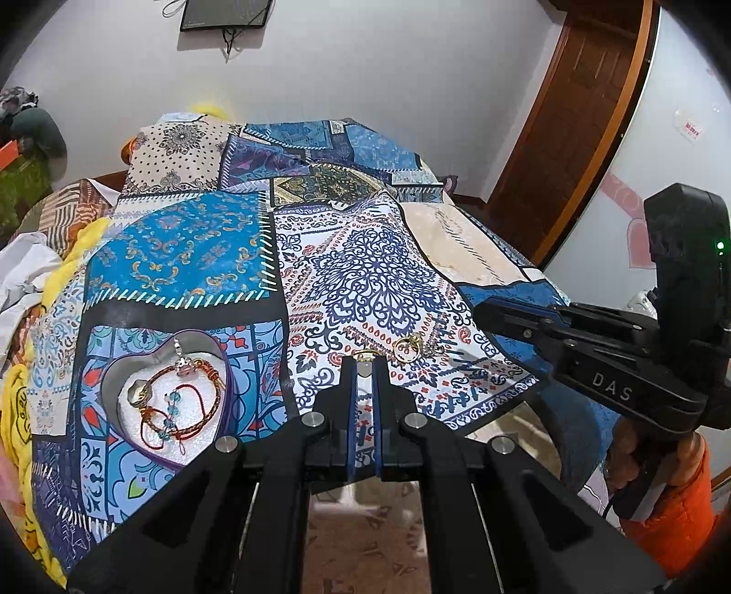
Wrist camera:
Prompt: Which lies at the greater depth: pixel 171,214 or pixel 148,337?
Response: pixel 171,214

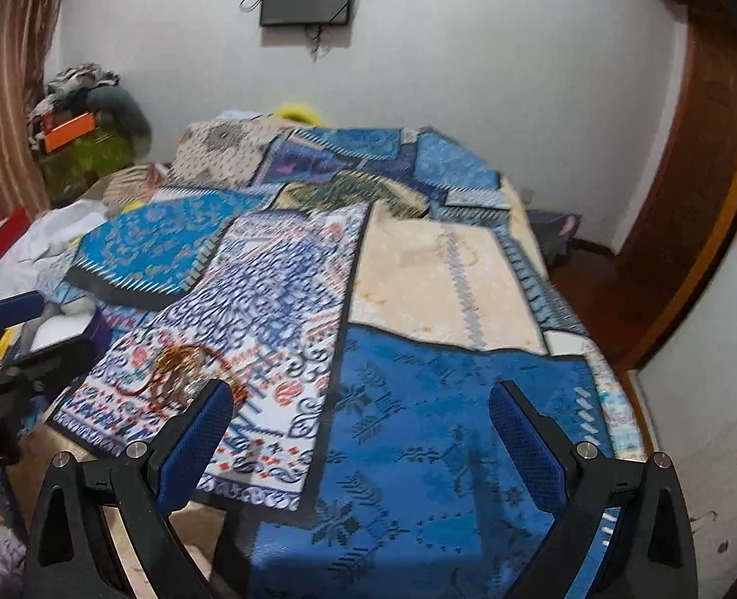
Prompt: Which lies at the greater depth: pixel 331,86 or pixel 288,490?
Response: pixel 331,86

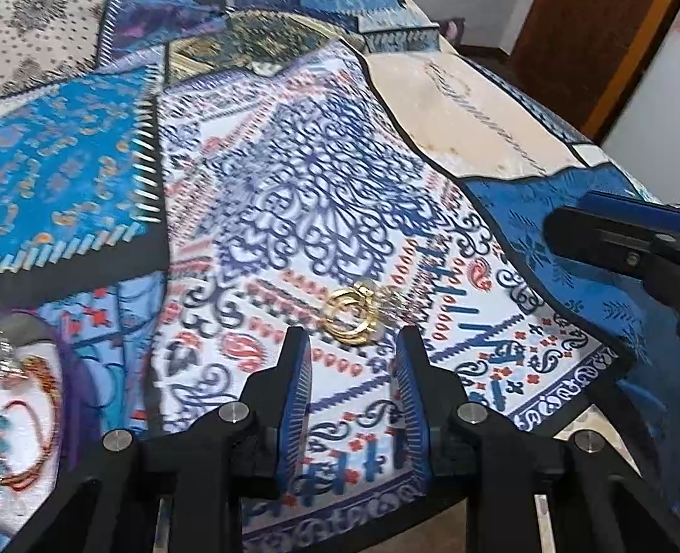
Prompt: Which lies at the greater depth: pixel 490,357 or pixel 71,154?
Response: pixel 71,154

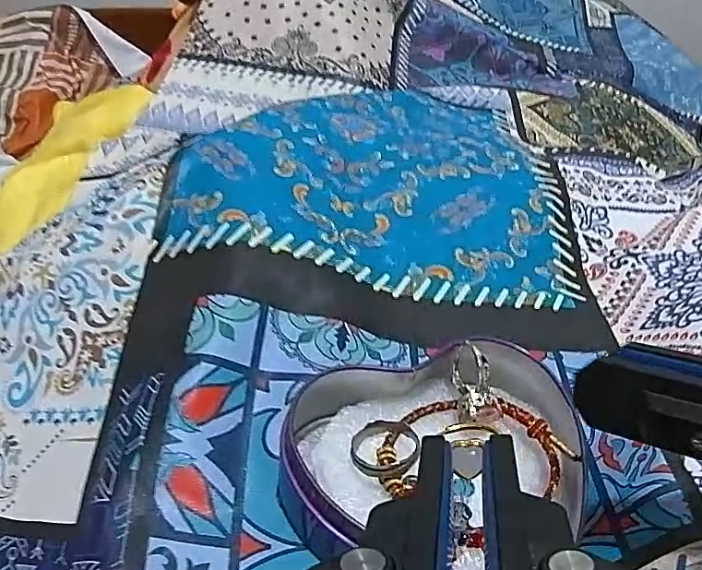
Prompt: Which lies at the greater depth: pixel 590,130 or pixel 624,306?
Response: pixel 590,130

